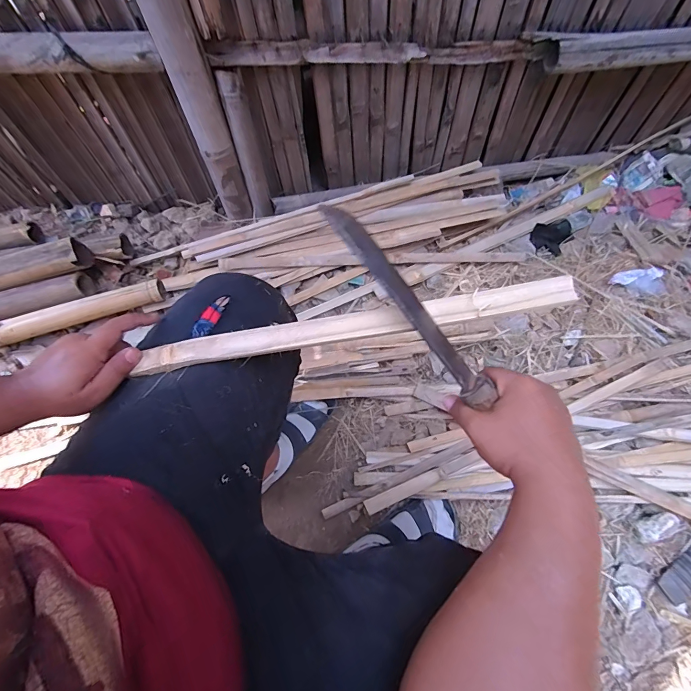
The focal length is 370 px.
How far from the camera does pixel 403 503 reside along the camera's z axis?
0.71 m

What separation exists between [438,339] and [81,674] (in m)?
0.33

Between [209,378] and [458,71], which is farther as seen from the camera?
[458,71]

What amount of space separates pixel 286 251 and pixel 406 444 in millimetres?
534

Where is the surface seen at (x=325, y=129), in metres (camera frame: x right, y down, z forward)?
(-0.046, -0.505, 0.866)

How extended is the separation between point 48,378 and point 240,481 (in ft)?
0.73

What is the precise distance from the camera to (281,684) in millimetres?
305

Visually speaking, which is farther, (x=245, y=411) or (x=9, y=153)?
(x=9, y=153)

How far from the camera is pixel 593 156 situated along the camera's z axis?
1106mm

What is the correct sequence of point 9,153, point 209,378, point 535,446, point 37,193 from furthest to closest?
point 37,193, point 9,153, point 209,378, point 535,446

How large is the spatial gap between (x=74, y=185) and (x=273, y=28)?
26.15 inches

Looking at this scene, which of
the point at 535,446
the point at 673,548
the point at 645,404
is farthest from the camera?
the point at 645,404

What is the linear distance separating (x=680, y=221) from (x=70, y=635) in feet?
4.62

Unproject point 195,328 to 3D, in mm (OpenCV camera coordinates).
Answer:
(-165, -19, 410)

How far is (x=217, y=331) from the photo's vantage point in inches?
16.02

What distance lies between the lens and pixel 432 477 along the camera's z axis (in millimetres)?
697

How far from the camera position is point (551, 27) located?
0.79m

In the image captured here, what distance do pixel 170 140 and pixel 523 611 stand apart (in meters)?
1.01

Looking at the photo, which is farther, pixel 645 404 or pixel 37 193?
pixel 37 193

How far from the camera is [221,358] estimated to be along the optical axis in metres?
0.39

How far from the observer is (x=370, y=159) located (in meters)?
0.95

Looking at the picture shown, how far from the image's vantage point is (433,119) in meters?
0.89

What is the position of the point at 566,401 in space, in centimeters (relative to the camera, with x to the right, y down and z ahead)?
(45.3, 11.4, 76.0)
